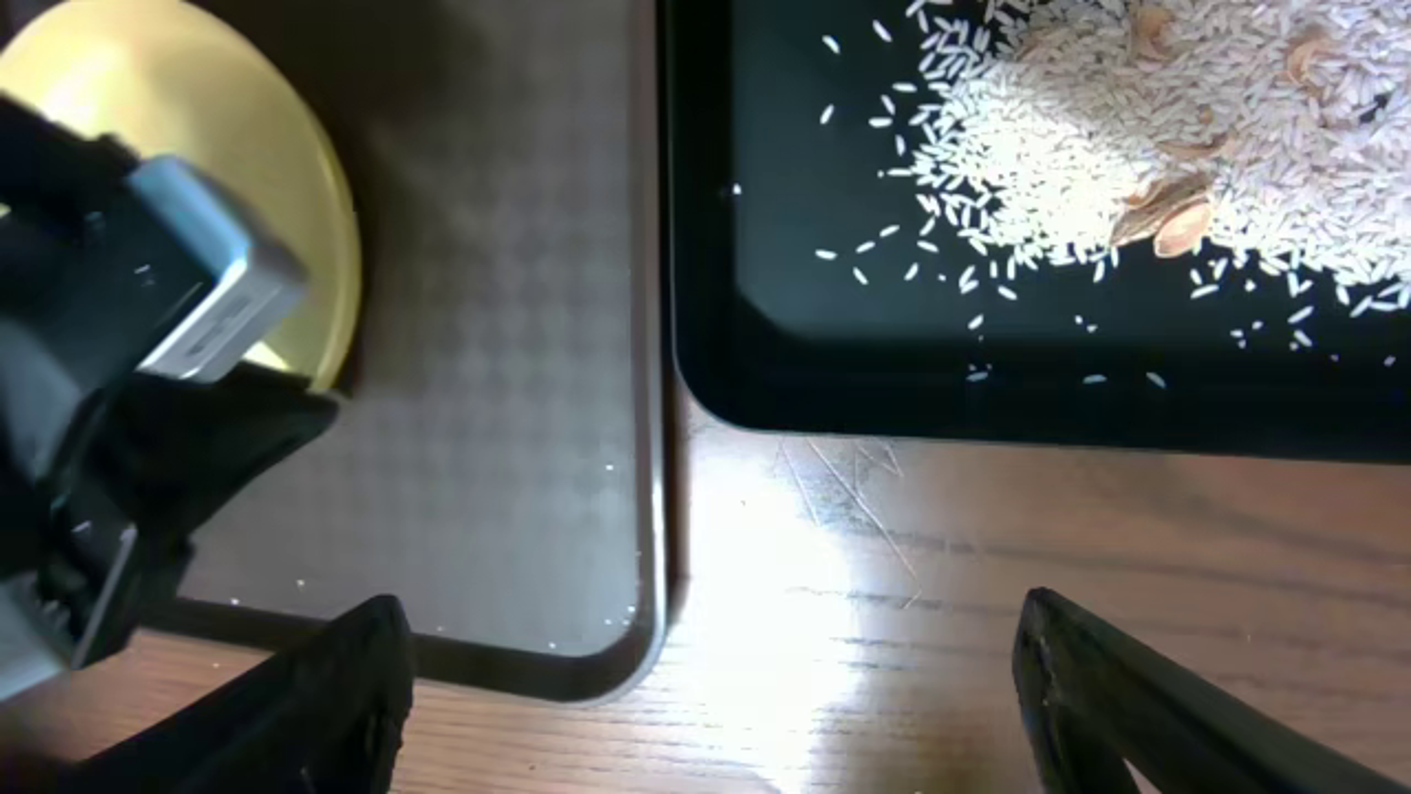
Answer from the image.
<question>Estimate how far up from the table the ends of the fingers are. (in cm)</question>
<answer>around 15.9 centimetres</answer>
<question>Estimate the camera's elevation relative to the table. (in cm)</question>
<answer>around 24.1 centimetres</answer>
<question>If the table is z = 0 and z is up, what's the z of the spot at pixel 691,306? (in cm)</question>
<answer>around 1.5 centimetres</answer>
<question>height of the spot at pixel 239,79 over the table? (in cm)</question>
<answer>around 0.0 centimetres</answer>
